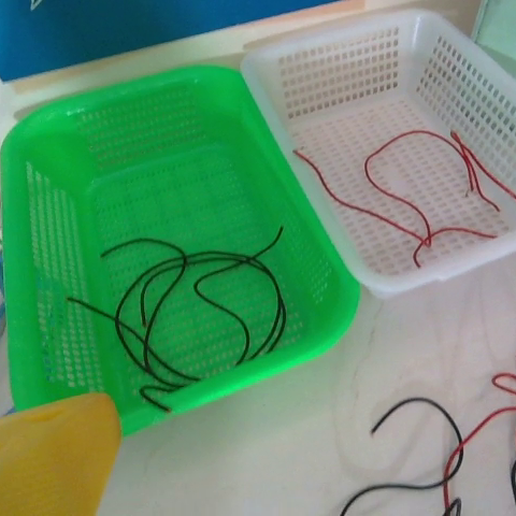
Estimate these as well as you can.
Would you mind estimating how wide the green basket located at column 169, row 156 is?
Something like 10.0 in.
